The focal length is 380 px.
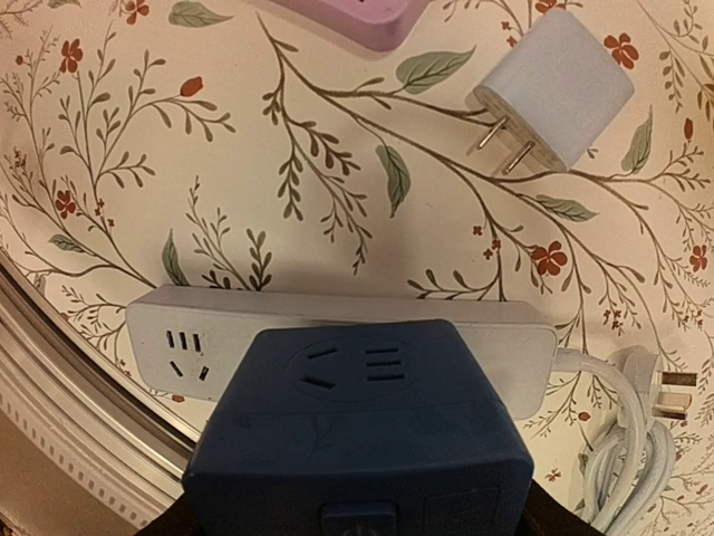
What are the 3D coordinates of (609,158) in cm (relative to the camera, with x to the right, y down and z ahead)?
(10.3, -4.4, 12.9)

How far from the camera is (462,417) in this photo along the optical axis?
0.06 metres

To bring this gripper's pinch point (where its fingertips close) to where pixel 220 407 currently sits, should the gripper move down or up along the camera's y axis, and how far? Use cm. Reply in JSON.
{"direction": "up", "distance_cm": 2.5}

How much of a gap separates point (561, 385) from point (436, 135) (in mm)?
129

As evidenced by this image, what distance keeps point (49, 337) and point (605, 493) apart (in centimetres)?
36.5

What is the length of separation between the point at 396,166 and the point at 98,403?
0.23 m

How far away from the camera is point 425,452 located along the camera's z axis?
5.5 cm

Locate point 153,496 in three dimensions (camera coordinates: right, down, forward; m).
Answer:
(-0.151, 0.169, 0.216)

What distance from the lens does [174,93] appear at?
13.7 centimetres

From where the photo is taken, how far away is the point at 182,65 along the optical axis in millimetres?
134

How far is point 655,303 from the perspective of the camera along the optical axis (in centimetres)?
14.4

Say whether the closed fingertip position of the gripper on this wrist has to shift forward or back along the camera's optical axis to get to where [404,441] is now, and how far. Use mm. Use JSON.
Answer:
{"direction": "back", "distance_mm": 35}

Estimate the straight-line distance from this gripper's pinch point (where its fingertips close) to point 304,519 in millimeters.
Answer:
42

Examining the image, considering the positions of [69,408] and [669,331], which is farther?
[69,408]

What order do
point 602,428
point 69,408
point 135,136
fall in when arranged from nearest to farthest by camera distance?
point 135,136 → point 602,428 → point 69,408

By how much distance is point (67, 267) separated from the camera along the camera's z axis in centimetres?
16.8

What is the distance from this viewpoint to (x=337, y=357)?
0.288 feet

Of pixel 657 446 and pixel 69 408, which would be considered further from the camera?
pixel 69 408

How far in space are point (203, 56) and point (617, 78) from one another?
0.16m

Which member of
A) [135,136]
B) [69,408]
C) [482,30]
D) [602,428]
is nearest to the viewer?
[482,30]

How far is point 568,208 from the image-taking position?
0.14 metres

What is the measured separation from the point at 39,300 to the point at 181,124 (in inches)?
5.98

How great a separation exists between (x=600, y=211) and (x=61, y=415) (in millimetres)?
352

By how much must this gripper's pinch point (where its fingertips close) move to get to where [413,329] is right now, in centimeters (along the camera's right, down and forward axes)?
(1.4, -3.5, 0.8)

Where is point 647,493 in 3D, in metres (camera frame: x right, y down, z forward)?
(0.151, 0.118, 0.134)

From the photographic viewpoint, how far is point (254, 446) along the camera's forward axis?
2.28 inches
